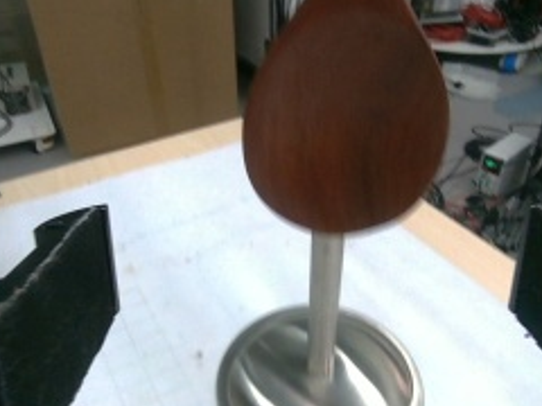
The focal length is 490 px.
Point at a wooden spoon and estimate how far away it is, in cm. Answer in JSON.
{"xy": [346, 109], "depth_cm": 16.3}
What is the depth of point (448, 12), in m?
2.792
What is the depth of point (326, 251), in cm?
27.6
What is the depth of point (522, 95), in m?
2.389
